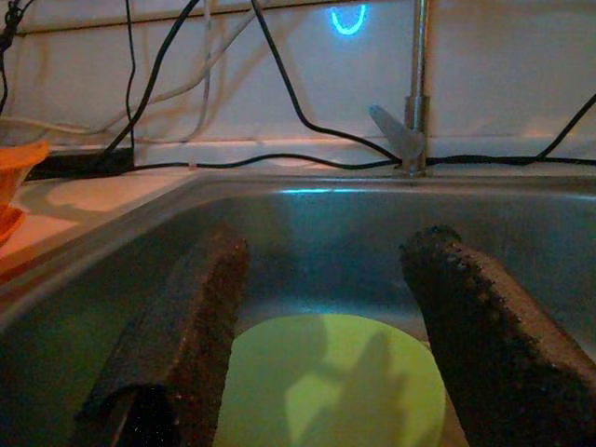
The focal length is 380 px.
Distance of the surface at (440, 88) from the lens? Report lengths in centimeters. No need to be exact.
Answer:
43 centimeters
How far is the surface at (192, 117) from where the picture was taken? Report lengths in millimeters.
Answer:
519 millimeters
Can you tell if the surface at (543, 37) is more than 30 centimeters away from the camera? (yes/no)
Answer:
Yes
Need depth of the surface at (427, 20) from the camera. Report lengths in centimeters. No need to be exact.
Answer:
37 centimeters
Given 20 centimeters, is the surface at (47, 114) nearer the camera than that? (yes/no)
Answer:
No
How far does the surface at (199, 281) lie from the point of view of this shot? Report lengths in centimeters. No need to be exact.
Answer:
7 centimeters
